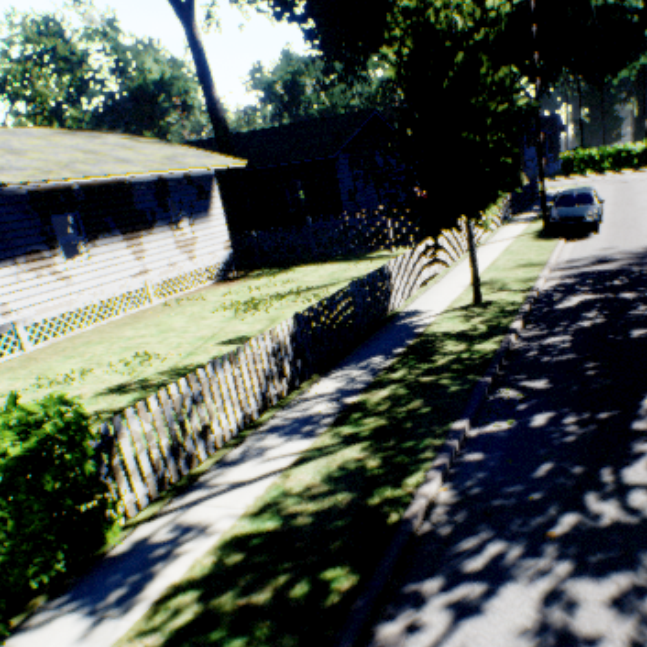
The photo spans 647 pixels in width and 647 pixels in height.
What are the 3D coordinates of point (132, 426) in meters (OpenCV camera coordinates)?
(-2.27, 1.28, 7.59)

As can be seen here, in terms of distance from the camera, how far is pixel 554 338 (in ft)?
36.0

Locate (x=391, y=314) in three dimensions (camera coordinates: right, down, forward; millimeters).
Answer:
(1768, -198, 14680)

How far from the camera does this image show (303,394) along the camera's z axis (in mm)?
10340

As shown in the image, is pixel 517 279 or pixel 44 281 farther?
pixel 44 281

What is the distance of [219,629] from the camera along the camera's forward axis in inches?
202

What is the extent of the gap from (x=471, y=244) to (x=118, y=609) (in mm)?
10807

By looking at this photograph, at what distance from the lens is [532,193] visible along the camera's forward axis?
37718 millimetres

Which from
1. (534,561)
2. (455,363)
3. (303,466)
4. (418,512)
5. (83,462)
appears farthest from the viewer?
(455,363)

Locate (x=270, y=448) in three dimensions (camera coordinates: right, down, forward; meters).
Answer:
(-0.71, 1.80, 8.51)

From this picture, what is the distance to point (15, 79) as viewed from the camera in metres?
64.6

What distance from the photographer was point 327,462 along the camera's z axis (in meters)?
7.69

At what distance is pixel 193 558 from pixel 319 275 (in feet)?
56.3

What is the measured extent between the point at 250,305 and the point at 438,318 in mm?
7571

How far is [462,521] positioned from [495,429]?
2145 millimetres

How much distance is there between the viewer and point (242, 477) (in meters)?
7.81

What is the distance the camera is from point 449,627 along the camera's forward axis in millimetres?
4643

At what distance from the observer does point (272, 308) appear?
60.4 ft

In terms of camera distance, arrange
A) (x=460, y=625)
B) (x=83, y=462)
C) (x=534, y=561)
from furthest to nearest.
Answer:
(x=83, y=462) → (x=534, y=561) → (x=460, y=625)

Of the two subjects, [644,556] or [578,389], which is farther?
[578,389]

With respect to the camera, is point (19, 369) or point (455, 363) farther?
point (19, 369)

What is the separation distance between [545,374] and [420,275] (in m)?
8.23

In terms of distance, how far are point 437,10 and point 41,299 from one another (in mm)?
13465
